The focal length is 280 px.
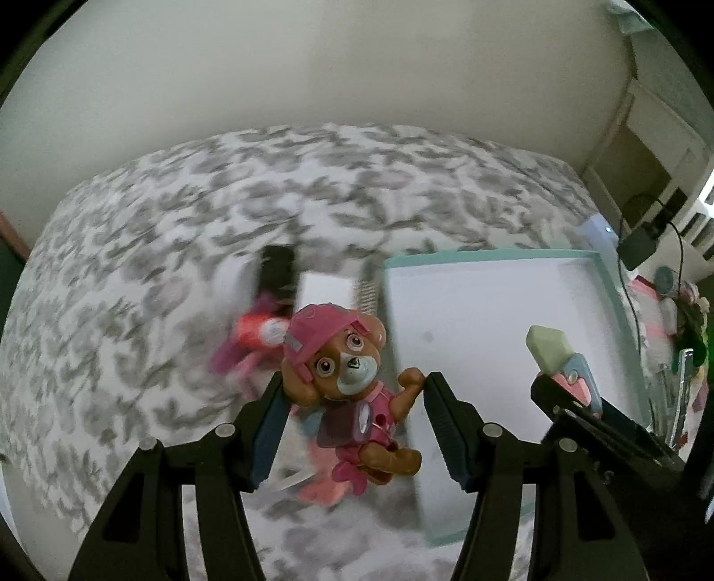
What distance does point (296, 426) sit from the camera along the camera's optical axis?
184 mm

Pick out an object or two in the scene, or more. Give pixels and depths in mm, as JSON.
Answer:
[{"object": "black block", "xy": [276, 268], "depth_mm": 217}, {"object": "red tube", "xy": [258, 331], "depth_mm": 185}, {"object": "white box", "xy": [325, 288], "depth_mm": 209}, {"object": "teal-edged white tray", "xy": [490, 321], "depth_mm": 225}]

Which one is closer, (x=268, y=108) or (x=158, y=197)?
(x=158, y=197)

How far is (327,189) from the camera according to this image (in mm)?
292

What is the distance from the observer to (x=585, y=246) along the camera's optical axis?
0.903 feet

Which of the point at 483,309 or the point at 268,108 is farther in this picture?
the point at 268,108

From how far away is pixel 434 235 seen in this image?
0.871ft

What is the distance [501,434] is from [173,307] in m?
0.28

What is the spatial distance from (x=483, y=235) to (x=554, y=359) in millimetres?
181

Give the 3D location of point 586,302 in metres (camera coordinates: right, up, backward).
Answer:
(0.268, 0.005, -0.236)

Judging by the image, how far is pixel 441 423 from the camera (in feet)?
0.28

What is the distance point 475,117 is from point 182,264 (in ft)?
1.66

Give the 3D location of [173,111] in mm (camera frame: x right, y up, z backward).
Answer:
(-340, 364, -326)

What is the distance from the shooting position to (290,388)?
3.72 inches

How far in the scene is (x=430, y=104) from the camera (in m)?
0.36

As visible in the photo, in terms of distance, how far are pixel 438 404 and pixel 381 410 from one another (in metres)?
0.02

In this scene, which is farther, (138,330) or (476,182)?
(476,182)

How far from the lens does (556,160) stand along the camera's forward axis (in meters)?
0.37
